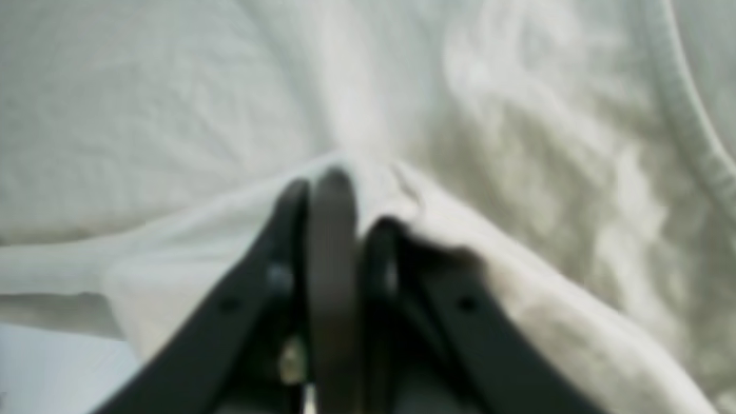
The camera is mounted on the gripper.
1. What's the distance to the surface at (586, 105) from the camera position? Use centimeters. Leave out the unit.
18.4
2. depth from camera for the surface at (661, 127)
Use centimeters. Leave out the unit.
17.0
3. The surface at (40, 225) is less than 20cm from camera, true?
no
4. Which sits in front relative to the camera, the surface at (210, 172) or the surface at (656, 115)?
surface at (656, 115)
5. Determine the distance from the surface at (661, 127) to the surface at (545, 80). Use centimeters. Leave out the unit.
4.0
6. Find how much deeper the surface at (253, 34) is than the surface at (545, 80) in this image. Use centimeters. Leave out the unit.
9.9
